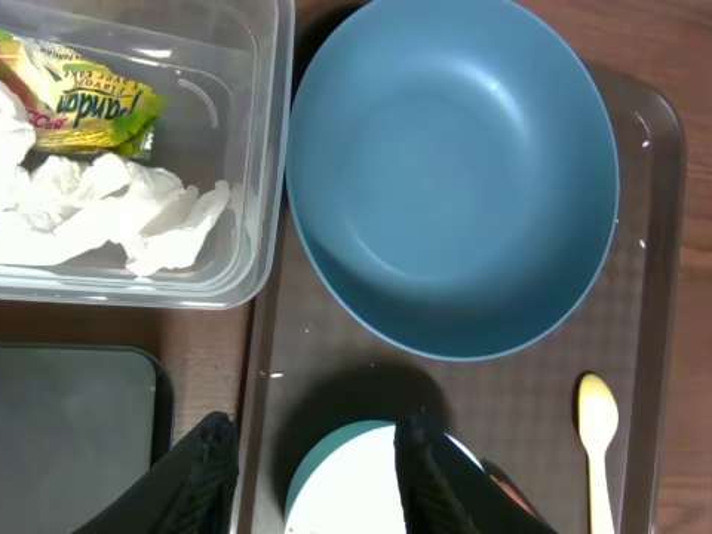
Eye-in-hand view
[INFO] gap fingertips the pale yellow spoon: 0.319 meters
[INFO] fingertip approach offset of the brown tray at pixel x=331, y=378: 0.158 meters
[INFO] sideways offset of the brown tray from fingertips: right 0.011 meters
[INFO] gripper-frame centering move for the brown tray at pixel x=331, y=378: right 0.011 meters / down 0.113 meters
